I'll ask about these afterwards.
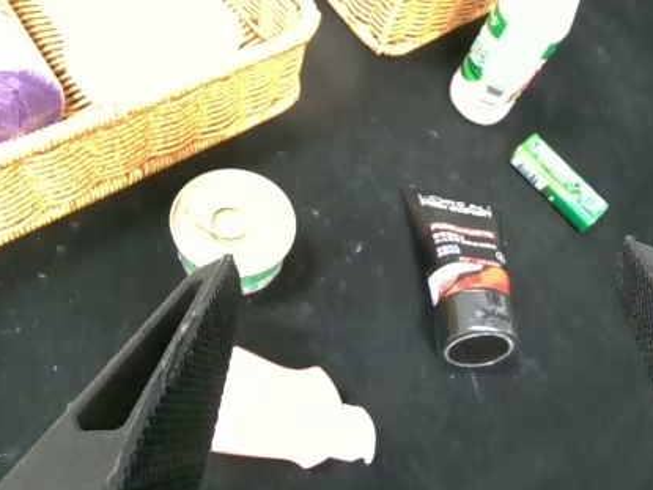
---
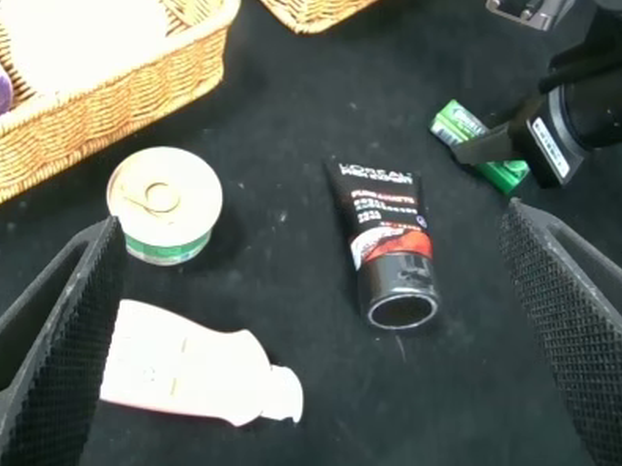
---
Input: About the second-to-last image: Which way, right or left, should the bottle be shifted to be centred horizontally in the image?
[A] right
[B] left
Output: B
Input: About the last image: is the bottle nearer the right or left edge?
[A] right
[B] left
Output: B
